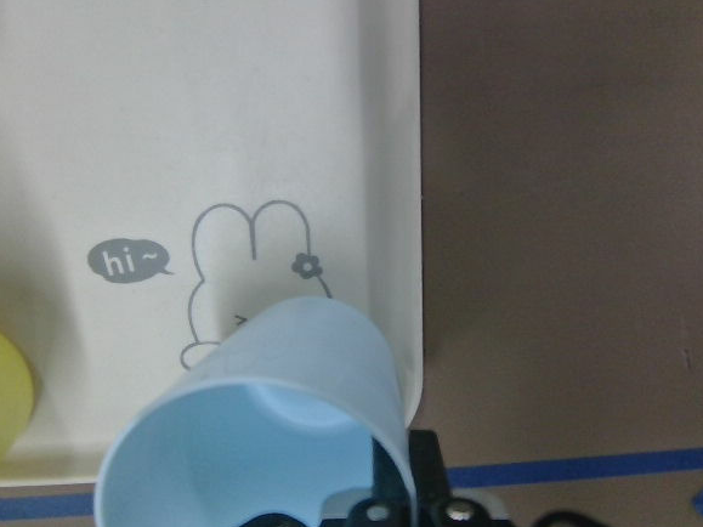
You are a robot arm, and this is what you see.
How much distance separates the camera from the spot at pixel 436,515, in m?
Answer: 0.113 m
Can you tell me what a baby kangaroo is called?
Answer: A baby kangaroo is called a joey.
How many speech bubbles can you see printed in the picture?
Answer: One
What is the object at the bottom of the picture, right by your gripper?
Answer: A light blue cup
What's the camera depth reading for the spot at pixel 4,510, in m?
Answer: 0.228 m
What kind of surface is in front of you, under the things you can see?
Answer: It is a plain brown surface with a blue stripe across it.
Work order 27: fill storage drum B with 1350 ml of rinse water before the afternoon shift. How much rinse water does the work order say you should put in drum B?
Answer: 1350 ml
